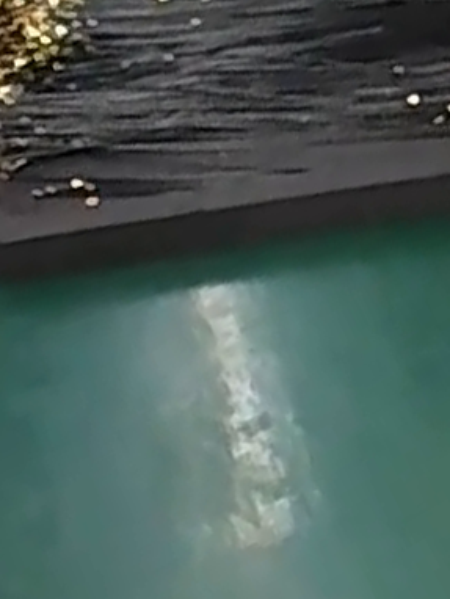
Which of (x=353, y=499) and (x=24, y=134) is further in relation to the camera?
(x=24, y=134)

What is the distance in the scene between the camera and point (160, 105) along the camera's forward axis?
401 mm

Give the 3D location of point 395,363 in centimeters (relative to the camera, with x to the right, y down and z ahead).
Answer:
(5.2, 1.9, 35.7)

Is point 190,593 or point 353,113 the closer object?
point 190,593

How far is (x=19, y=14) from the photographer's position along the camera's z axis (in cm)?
41.8

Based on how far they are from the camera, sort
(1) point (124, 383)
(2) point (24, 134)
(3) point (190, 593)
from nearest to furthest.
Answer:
(3) point (190, 593) → (1) point (124, 383) → (2) point (24, 134)

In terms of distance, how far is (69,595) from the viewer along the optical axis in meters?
0.318

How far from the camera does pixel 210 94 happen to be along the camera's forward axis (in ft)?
1.318

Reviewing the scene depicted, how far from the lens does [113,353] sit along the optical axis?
0.359m

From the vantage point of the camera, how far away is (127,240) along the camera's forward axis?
14.49 inches

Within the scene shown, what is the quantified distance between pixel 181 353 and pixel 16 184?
81 mm

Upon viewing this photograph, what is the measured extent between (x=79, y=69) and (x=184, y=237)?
81 mm

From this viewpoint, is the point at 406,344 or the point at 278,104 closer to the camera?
the point at 406,344

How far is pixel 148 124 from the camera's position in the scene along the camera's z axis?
39.7 cm

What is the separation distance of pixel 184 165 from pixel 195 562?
0.435ft

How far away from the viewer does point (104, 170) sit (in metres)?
0.389

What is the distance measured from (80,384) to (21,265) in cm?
4.3

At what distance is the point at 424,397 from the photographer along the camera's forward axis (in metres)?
0.351

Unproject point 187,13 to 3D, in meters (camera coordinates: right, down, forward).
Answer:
(-0.014, -0.104, 0.419)

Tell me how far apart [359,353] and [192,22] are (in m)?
0.141

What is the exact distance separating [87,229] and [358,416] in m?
0.102

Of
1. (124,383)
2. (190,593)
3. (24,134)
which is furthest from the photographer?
(24,134)

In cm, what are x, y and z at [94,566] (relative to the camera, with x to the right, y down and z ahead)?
(-3.5, 7.2, 32.3)
